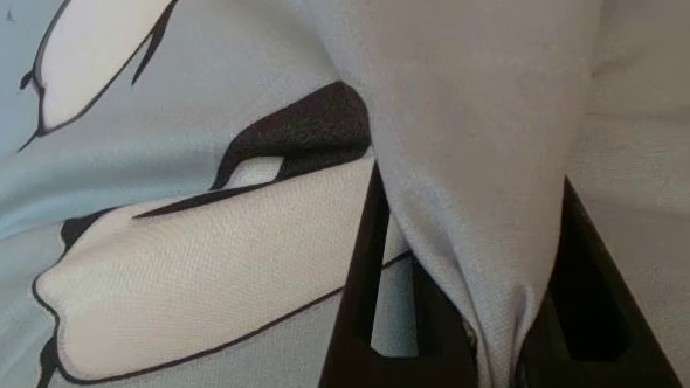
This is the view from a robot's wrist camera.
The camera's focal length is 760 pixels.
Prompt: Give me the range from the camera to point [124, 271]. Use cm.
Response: Maybe 14.1 centimetres.

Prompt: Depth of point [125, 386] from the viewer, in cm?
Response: The depth is 12.6 centimetres.

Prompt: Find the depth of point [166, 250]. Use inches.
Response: 5.4 inches or so.

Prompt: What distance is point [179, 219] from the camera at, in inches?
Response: It's roughly 5.6 inches from the lens.

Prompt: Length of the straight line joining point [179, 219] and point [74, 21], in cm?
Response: 11.3 centimetres

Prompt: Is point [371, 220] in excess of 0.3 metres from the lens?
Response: no

